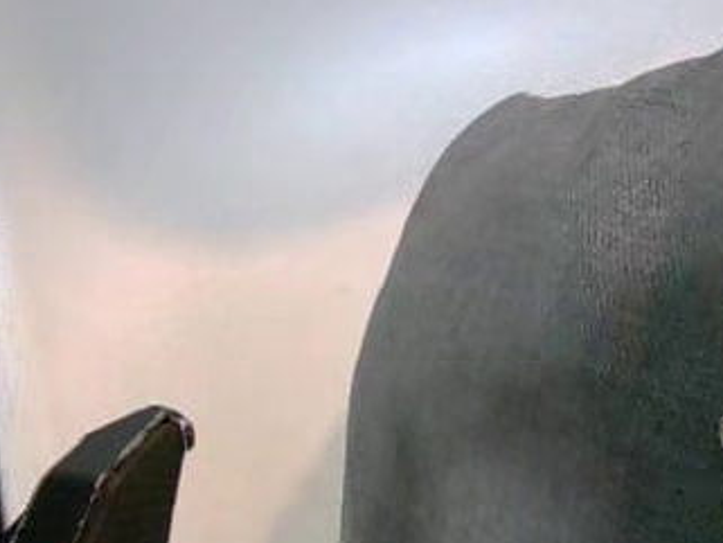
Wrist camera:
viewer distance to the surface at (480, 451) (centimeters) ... 16.2
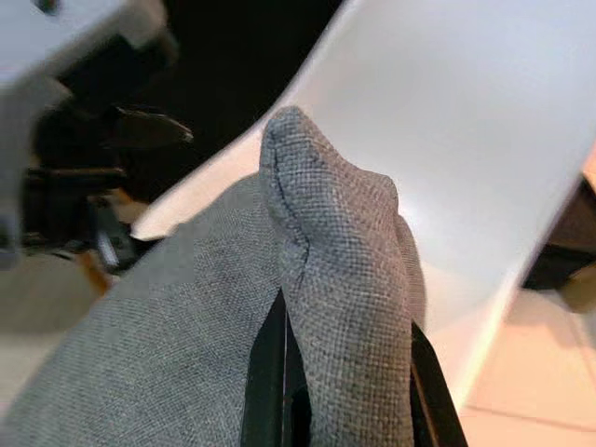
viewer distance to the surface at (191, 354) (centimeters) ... 10.4
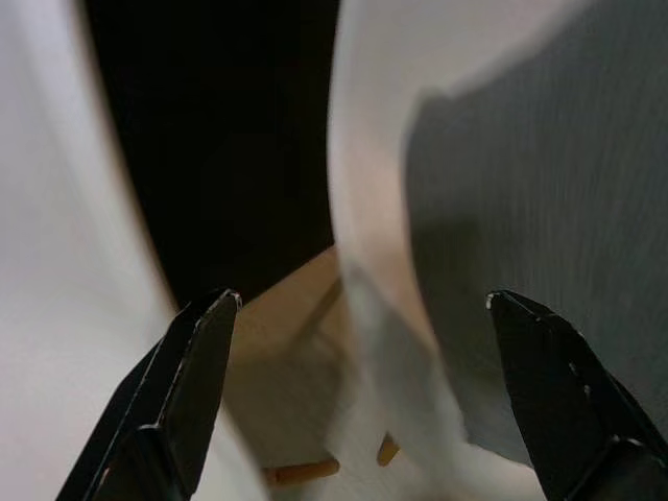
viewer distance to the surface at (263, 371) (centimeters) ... 79.1
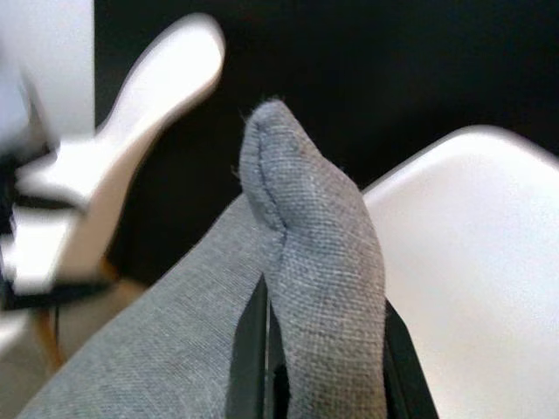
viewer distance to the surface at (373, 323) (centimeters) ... 6.5
